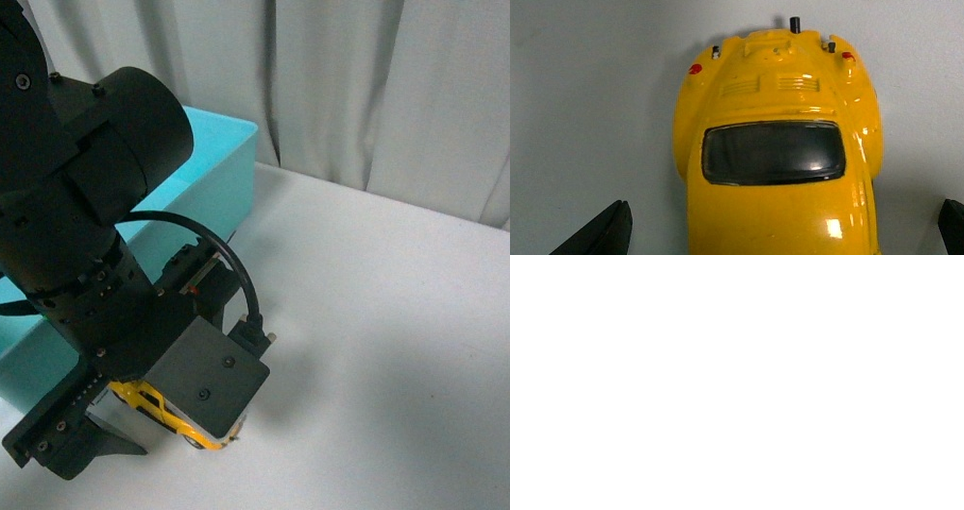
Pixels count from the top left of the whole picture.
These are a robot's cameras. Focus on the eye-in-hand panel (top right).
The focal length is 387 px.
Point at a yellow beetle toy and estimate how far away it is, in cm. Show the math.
Position in the image: (779, 214)
Edge pixels: (685, 183), (872, 183)
Span in pixels = 872 - 685 = 187 px
Real span ~ 3.7 cm
Distance = focal length * real span / span in pixels = 387 * 3.7 / 187 = 7.7 cm
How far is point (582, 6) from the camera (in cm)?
10.2
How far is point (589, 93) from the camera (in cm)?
10.7
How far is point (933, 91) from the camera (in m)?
0.097
